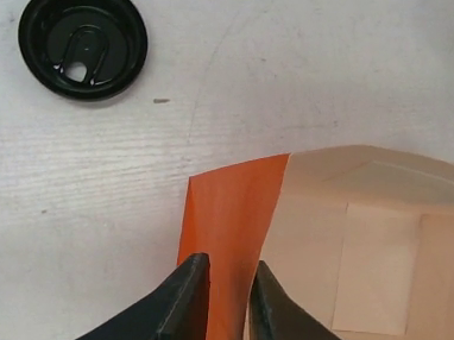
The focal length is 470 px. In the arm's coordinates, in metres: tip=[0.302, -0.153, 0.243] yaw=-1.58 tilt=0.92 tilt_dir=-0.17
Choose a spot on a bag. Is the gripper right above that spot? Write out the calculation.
Bag: pixel (436, 315)
Spot straight below the gripper: (182, 239)
Gap right in the picture ~ 0.208 m
Gap up in the picture ~ -0.063 m
Picture right, in the arm's axes = (cos(yaw), sin(yaw)) = (cos(-1.58), sin(-1.58)) = (-0.009, -1.000)
Picture up, in the arm's axes = (-sin(yaw), cos(yaw)) = (1.000, -0.009)
Move = gap right * picture right + gap up * picture up = 0.208 * (-0.009, -1.000) + (-0.063) * (1.000, -0.009) = (-0.065, -0.207) m
Goal = tip + move = (0.302, -0.153) + (-0.065, -0.207) = (0.237, -0.360) m
Distance to move = sqrt((-0.065)**2 + (-0.207)**2) = 0.217 m
Lined up (within 0.02 m)? 0.217 >= 0.02, so no
